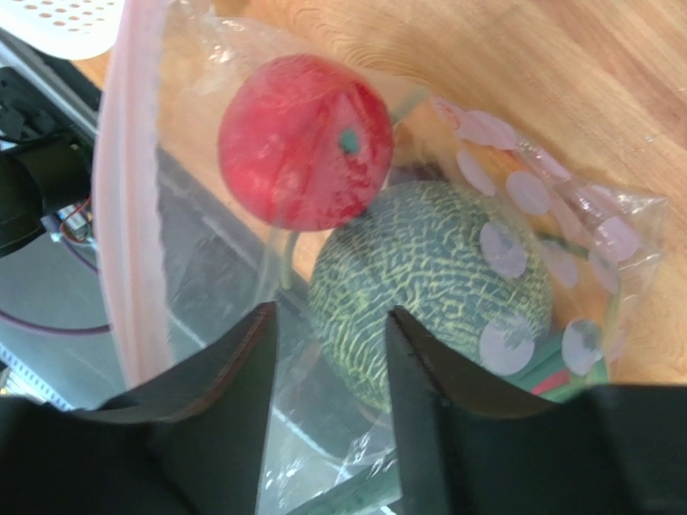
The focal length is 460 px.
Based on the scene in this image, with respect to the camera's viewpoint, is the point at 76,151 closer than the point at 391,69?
No

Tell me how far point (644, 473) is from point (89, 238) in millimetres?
531

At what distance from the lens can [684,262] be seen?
283mm

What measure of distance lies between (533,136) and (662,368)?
18.7cm

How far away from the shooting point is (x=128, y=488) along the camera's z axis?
4.9cm

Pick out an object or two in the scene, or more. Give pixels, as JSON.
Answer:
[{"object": "fake food", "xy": [303, 140]}]

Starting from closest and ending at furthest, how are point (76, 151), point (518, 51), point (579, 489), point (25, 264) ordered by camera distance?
point (579, 489) < point (518, 51) < point (76, 151) < point (25, 264)

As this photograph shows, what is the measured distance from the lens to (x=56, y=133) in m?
0.402

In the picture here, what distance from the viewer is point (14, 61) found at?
1.327 feet

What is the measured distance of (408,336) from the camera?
0.355 ft

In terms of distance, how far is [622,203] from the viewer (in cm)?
27.9

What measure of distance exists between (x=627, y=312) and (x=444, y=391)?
287 millimetres

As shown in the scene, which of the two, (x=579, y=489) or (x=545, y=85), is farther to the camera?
(x=545, y=85)

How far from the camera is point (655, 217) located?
27.7 centimetres

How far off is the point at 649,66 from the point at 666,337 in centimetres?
17.6

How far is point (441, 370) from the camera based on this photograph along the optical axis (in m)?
0.088

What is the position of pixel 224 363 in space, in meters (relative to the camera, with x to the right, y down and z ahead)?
(-0.024, 0.021, 0.092)

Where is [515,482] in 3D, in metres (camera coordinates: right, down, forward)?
(0.018, 0.023, 0.048)
